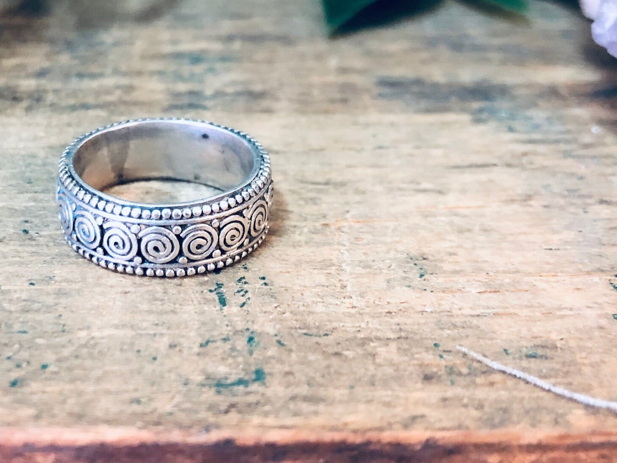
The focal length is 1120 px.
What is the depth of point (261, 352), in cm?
10.2
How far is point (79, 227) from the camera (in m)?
0.11
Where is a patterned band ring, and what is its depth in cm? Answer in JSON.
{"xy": [168, 222], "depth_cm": 10.8}
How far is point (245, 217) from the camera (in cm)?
11.1
